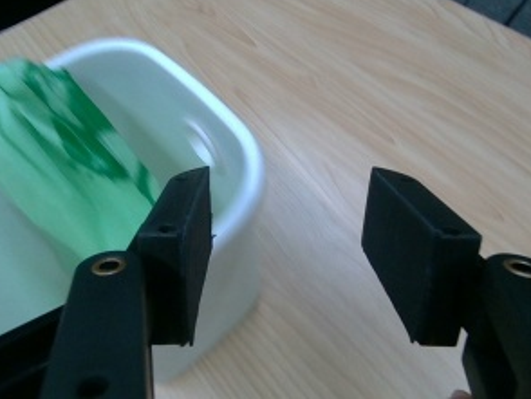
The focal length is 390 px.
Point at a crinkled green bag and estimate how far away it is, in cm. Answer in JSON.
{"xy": [47, 148], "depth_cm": 16.9}
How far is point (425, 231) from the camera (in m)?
0.08
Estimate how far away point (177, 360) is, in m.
0.23
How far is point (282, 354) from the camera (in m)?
0.25
